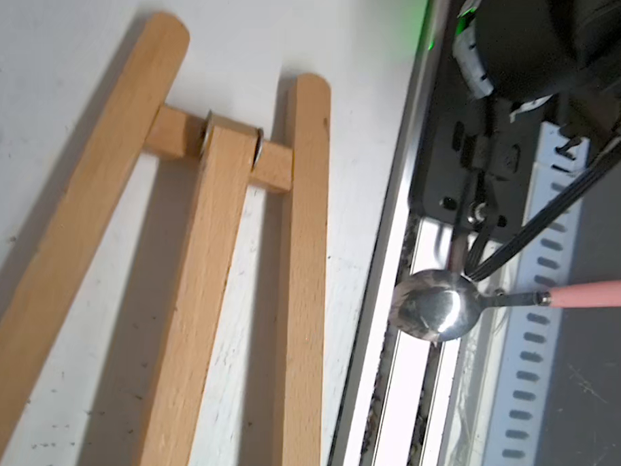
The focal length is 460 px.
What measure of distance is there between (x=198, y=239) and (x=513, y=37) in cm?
17.3

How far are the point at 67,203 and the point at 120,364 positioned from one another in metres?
0.07

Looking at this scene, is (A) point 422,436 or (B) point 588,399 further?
(B) point 588,399

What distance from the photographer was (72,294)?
17.4cm

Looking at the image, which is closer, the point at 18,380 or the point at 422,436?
the point at 18,380

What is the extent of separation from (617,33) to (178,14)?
17.9 centimetres

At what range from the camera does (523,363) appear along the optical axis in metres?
0.28

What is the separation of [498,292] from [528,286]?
0.03 metres

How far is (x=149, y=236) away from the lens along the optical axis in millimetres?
208

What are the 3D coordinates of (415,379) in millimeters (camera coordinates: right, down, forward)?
(58, 76, 255)

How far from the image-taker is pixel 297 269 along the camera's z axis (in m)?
0.21

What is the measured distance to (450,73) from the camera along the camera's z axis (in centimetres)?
25.0

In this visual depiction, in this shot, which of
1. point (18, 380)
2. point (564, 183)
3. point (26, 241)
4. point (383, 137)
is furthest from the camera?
point (564, 183)

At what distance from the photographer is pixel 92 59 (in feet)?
0.65

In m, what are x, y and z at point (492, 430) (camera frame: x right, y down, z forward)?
(0.107, 0.109, 0.270)

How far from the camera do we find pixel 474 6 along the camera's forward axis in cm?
24.3

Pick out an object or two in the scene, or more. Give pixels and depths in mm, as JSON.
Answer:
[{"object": "spoon", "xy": [435, 306], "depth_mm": 250}]

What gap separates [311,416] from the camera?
20.5 cm
